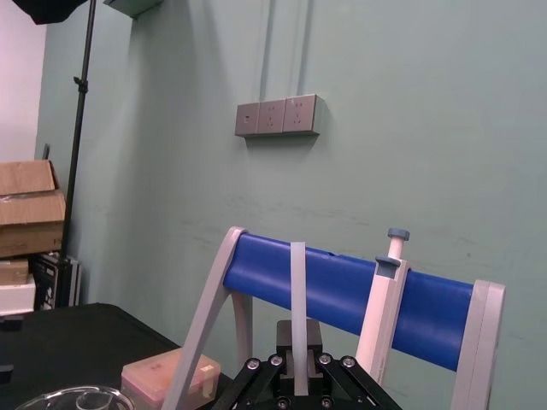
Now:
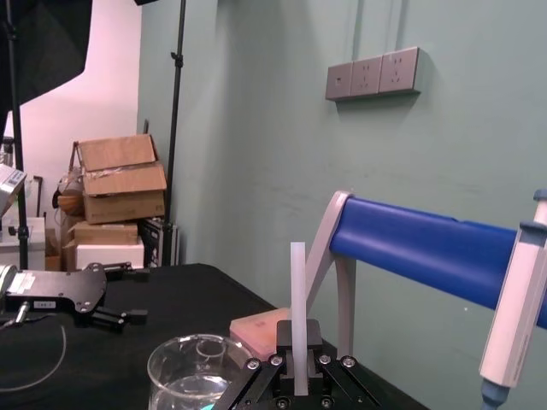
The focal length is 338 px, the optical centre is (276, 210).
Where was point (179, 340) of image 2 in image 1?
[46, 397]
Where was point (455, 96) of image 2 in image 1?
[347, 140]
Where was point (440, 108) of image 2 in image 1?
[335, 149]
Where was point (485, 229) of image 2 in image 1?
[355, 262]
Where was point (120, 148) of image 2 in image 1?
[10, 174]
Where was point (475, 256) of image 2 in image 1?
[347, 287]
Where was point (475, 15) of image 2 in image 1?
[360, 73]
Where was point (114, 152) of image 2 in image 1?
[1, 179]
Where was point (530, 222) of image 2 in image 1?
[383, 257]
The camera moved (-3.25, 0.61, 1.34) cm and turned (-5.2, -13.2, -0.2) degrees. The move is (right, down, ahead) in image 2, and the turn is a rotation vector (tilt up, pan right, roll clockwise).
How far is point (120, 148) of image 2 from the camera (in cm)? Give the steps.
Same point in image 1: (10, 174)
Lens distortion: small
With the camera's turn undone = (10, 174) rotated by (5.2, 13.2, 0.2) degrees = (116, 149)
Parallax in x = 116 - 120 = -4 px, too small to triangulate
Depth ≈ 178.4 cm
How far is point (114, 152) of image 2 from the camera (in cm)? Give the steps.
Same point in image 1: (1, 179)
Lens distortion: small
With the camera's turn undone = (1, 179) rotated by (5.2, 13.2, 0.2) degrees = (110, 153)
Parallax in x = 110 - 114 = -4 px, too small to triangulate
Depth ≈ 176.5 cm
